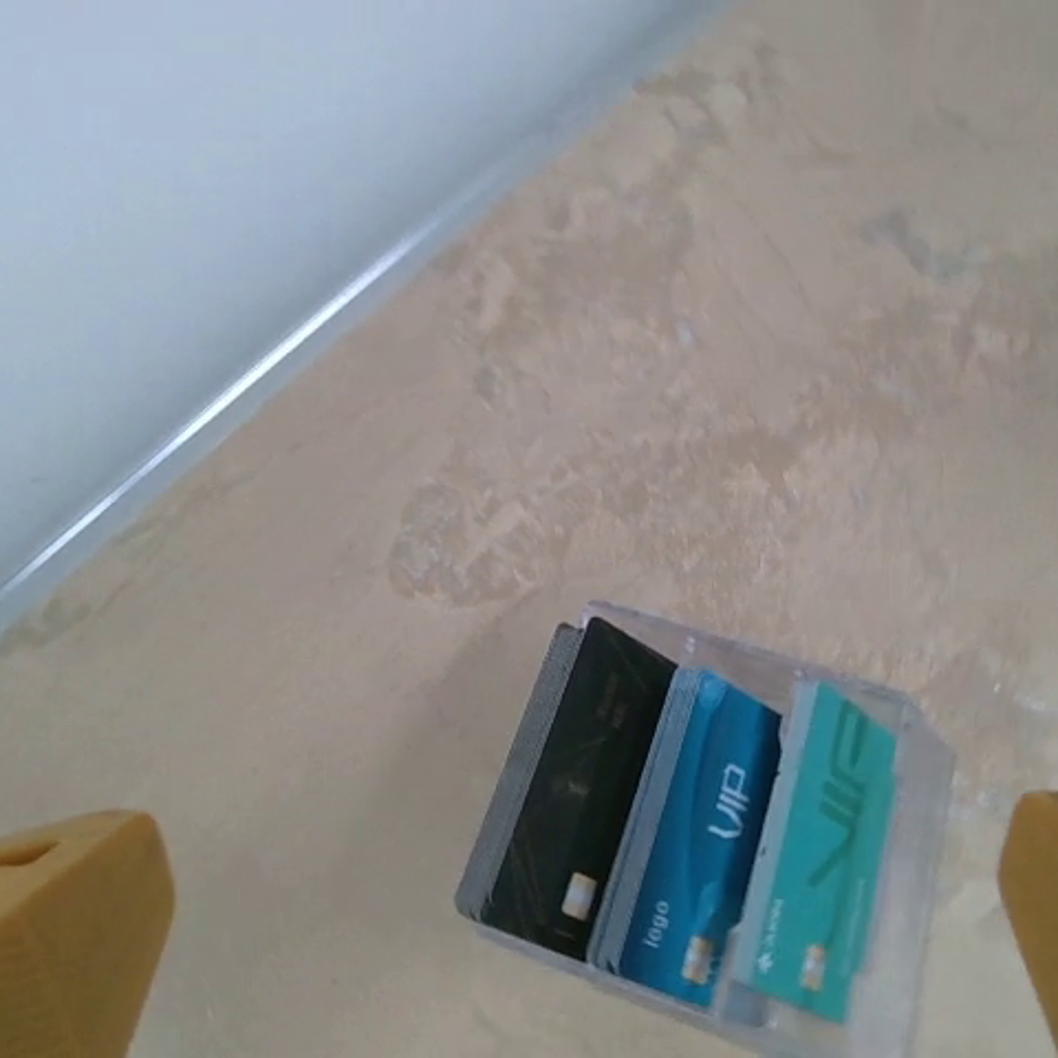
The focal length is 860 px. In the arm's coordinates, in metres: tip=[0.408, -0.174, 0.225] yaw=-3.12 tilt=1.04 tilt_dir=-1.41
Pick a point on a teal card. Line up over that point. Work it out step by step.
Teal card: pixel (810, 904)
Where the gripper would land: (717, 970)
Gap right in the picture ≈ 0.026 m
Gap up in the picture ≈ 0.017 m
Picture right, in the arm's axes = (cos(yaw), sin(yaw)) = (cos(-3.12), sin(-3.12)) = (-1.000, -0.022)
Picture up, in the arm's axes = (-sin(yaw), cos(yaw)) = (0.022, -1.000)
Move = gap right * picture right + gap up * picture up = 0.026 * (-1.000, -0.022) + 0.017 * (0.022, -1.000) = (-0.026, -0.018) m
Target = tip + move = (0.408, -0.174) + (-0.026, -0.018) = (0.382, -0.192) m
Length of the move = sqrt((-0.026)^2 + (-0.018)^2) = 0.032 m
Lined up before the move (within 0.02 m)? 0.032 >= 0.02, so no
